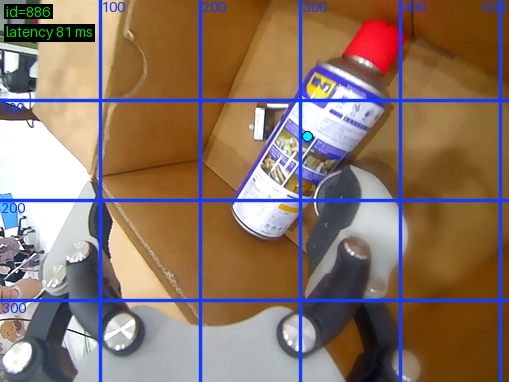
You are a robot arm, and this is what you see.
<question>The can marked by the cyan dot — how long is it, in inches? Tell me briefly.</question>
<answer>Estimated 8.0 inches.</answer>
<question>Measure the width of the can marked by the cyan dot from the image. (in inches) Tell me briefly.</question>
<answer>About 2.5 inches.</answer>
